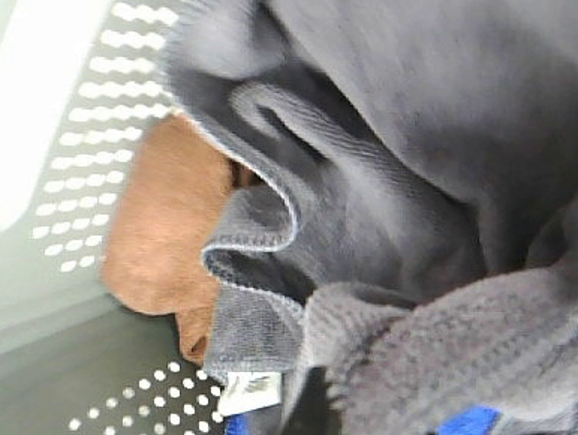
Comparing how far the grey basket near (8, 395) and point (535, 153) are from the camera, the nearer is point (535, 153).
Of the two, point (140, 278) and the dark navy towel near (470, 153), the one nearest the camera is the dark navy towel near (470, 153).
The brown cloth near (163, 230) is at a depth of 30.5 centimeters.
